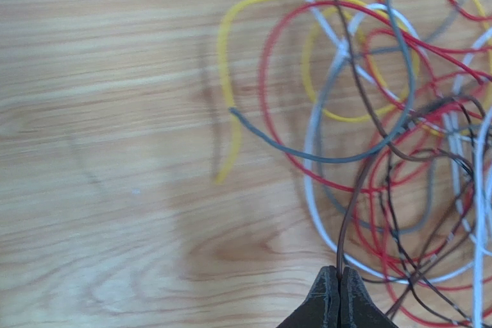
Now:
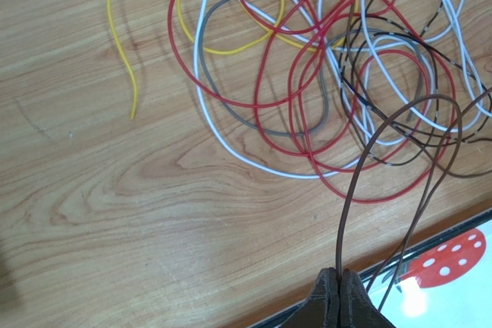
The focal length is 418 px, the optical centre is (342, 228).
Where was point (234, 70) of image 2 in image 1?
[355, 138]
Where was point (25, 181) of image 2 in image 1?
[55, 248]
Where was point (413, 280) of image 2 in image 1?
out of view
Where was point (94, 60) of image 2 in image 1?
[189, 99]
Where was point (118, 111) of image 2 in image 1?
[205, 168]
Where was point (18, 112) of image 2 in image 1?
[70, 151]
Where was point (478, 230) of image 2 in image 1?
out of view
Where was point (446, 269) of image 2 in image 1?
out of view
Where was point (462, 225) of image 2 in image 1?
out of view
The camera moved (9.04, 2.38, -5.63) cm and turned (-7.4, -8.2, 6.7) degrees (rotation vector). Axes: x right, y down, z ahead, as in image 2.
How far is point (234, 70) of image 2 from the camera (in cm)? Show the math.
In image 1: (355, 138)
Lens distortion: small
With the camera's turn undone = (355, 138) rotated by (7.4, 8.2, -6.7) degrees = (403, 73)
Parallax in x = 403 - 234 = 169 px
Pixels from centre = 403 - 342 = 61 px
Depth = (focal length · move right - pixels from centre · move ahead) / parallax = (418 · 9.04 - 61 · (-5.63)) / 169 = (3778.72 - (-343.43)) / 169 = 4122.15 / 169 = 24.4 cm
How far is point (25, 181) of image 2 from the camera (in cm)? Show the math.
In image 1: (55, 248)
Lens distortion: small
With the camera's turn undone = (55, 248) rotated by (7.4, 8.2, -6.7) degrees = (137, 222)
Parallax in x = 137 - 25 = 112 px
Pixels from centre = 137 - 342 = -205 px
Depth = (focal length · move right - pixels from centre · move ahead) / parallax = (418 · 9.04 - (-205) · (-5.63)) / 112 = (3778.72 - 1154.15) / 112 = 2624.57 / 112 = 23.4 cm
